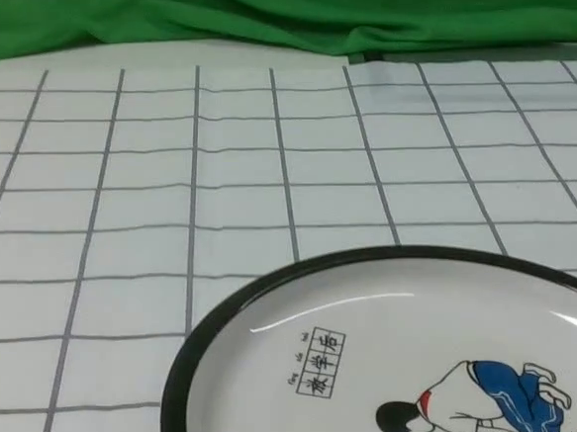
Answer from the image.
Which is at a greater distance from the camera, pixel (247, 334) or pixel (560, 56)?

pixel (560, 56)

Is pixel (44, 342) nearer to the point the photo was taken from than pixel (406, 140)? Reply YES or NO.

YES

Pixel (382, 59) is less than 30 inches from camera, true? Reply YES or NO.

YES

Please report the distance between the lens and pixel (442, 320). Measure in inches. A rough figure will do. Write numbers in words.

fourteen inches

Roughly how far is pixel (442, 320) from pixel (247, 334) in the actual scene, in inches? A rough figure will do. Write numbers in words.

three inches

